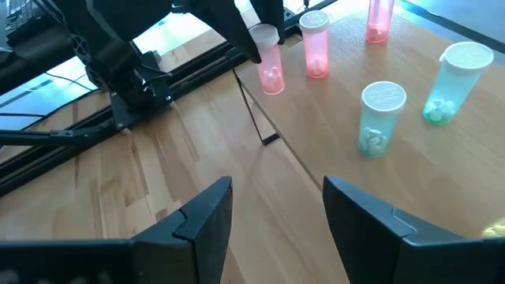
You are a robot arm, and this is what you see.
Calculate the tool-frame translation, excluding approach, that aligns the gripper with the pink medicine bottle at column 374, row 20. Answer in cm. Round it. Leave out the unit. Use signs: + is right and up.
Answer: 11, 8
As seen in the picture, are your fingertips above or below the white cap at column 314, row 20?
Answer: below
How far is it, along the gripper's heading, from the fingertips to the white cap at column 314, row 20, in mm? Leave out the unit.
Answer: 156
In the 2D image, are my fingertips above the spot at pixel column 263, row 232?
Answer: yes
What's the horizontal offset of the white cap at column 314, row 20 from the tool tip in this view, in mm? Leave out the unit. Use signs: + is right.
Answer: 40
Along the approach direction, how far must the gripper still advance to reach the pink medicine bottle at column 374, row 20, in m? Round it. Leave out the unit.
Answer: 0.20
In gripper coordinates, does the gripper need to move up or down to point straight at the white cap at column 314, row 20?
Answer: up
